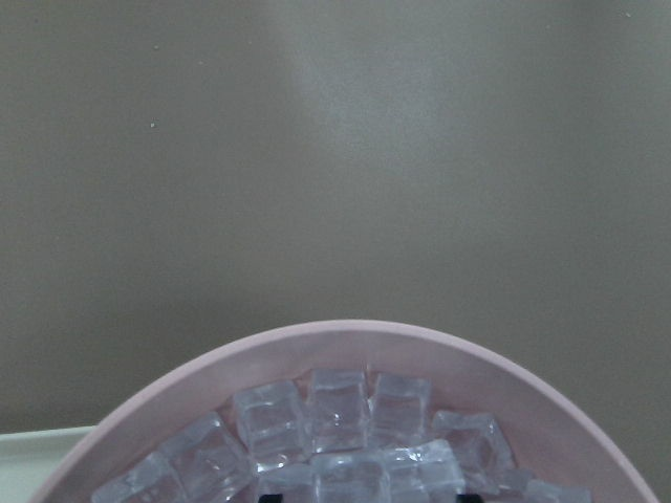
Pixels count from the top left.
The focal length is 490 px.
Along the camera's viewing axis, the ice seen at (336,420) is 16.8 cm out.
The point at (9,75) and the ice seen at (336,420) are 27.2 cm apart.
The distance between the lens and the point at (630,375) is 26.4 cm.
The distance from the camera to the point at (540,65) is 33.9 cm.
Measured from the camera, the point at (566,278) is 28.1 cm away.
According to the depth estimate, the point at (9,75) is 28.0 cm from the camera.
